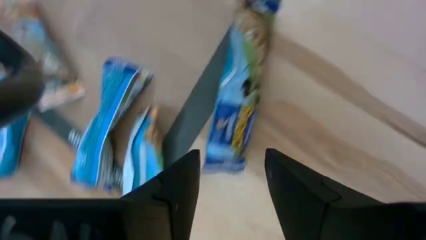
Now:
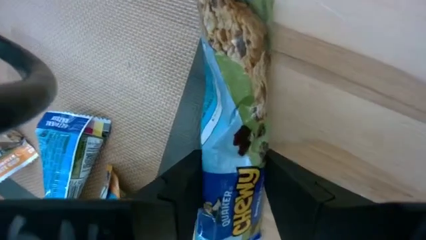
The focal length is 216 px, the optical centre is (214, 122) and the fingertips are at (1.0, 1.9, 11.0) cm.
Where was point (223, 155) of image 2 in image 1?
[233, 94]
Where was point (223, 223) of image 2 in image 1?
[226, 138]
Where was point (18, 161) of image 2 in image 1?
[70, 92]
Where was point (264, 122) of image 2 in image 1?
[260, 80]
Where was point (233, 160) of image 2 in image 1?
[238, 99]
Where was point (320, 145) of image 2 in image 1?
[287, 104]
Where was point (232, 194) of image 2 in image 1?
[234, 120]
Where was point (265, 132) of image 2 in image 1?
[259, 87]
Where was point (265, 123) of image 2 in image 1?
[260, 81]
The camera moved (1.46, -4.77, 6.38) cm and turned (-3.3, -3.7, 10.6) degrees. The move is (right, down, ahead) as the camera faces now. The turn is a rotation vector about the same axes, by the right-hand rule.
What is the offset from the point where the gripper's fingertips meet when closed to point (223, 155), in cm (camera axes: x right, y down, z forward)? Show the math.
Match in image 1: (233, 94)
Lens distortion: small
Without the rotation = (233, 94) rotated by (3.3, 3.7, -10.6) degrees = (241, 77)
Disparity in y = 77 − 155 = -78 px
Pixels from centre = 77 − 122 = -45 px
Depth = (focal length × move down − pixels from centre × move ahead) ÷ disparity = (216 × (-4.77) − (-45) × 6.38) ÷ (-78) = (-1030.32 − (-287.1)) ÷ (-78) = -743.22 ÷ (-78) = 9.5 cm
Right of the camera = (x − centre x) × depth ÷ focal length = (223 − 214) × 9.5 ÷ 216 = 0.4 cm
Down from the camera = (y − centre y) × depth ÷ focal length = (155 − 122) × 9.5 ÷ 216 = 1.5 cm
From the fingertips = (right, down, depth) − fingertips = (0.4, 1.5, 9.5) − (1.0, 1.9, 11.0) = (-0.6, -0.4, -1.5) cm
Between the fingers? yes
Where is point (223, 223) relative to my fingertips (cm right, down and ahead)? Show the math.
Match in image 1: (226, 138)
Lens distortion: small
Without the rotation = (226, 138) rotated by (3.3, 3.7, -10.6) degrees = (242, 122)
Disparity in y = 122 − 223 = -101 px
Pixels from centre = 122 − 122 = 0 px
Depth = (focal length × move down − pixels from centre × move ahead) ÷ disparity = (216 × (-4.77) − 0 × 6.38) ÷ (-101) = (-1030.32 − 0) ÷ (-101) = -1030.32 ÷ (-101) = 10.2 cm
Right of the camera = (x − centre x) × depth ÷ focal length = (223 − 214) × 10.2 ÷ 216 = 0.4 cm
Down from the camera = (y − centre y) × depth ÷ focal length = (223 − 122) × 10.2 ÷ 216 = 4.8 cm
From the fingertips = (right, down, depth) − fingertips = (0.4, 4.8, 10.2) − (1.0, 1.9, 11.0) = (-0.6, 2.9, -0.8) cm
Between the fingers? no
